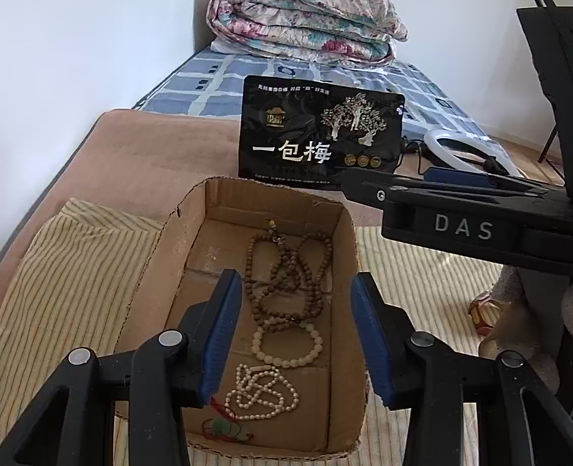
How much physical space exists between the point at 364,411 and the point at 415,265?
0.757 feet

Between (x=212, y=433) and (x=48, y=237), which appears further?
(x=48, y=237)

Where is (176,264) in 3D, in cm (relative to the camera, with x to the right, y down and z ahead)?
(-10.8, 3.3, 29.7)

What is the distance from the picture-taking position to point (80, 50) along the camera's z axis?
367mm

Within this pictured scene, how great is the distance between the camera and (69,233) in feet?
1.034

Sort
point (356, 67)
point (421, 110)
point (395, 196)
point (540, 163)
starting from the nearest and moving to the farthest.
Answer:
point (395, 196) < point (421, 110) < point (356, 67) < point (540, 163)

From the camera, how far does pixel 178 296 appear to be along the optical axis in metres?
0.292

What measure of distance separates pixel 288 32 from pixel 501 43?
136.1 centimetres

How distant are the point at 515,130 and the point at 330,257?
7.066 feet

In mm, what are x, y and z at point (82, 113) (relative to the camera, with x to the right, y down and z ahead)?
(-361, -197, 435)

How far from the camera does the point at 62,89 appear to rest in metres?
0.360

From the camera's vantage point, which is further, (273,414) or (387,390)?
(273,414)

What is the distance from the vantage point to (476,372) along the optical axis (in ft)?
0.213

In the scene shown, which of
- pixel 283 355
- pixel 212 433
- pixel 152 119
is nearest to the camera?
pixel 212 433

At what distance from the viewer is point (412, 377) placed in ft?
0.219

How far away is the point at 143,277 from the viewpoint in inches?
9.17

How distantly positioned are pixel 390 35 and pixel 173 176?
989mm

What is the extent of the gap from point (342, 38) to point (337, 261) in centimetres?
100.3

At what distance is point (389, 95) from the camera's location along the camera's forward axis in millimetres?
400

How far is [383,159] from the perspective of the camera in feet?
1.438

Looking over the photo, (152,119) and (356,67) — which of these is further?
(356,67)

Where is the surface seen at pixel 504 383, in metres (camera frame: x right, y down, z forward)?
(0.052, 0.038, 0.056)

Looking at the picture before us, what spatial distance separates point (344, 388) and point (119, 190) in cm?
36.7
